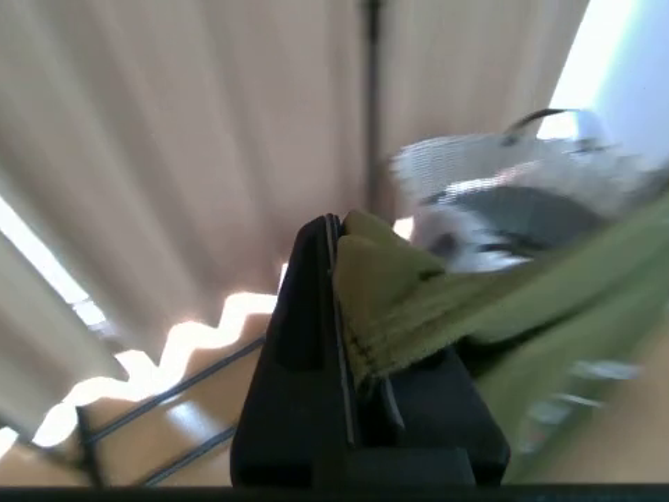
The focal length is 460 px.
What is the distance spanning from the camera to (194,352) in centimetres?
117.8

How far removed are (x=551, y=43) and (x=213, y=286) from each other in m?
1.023

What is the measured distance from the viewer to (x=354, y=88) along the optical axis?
36.49 inches

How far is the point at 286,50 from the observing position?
2.599ft

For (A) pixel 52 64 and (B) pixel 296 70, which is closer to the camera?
(A) pixel 52 64

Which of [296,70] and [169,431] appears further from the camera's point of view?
[169,431]

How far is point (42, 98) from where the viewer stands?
0.615 meters

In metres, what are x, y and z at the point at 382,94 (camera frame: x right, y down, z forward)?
(0.096, -0.327, 0.961)

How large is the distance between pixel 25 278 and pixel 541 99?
1326 mm

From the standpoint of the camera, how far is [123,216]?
80.4cm

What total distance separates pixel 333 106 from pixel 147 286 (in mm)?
547

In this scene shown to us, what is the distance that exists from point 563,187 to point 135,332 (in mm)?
976

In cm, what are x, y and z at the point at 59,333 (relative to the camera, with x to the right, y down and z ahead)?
(-56.4, 16.9, 90.2)

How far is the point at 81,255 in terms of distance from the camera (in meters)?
0.806

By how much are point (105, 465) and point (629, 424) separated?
1.163m

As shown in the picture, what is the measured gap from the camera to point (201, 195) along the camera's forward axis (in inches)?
35.04

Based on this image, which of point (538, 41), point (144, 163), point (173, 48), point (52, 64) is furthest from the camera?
point (538, 41)

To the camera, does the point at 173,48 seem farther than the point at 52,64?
Yes

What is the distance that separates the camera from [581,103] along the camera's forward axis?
1.354 meters

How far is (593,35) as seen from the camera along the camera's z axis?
1230 millimetres

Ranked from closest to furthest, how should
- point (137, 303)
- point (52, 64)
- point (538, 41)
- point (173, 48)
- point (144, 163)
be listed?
point (52, 64)
point (173, 48)
point (144, 163)
point (137, 303)
point (538, 41)

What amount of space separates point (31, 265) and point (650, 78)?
1.442 m

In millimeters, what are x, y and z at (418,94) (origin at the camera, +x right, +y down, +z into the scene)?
(181, -345, 1021)
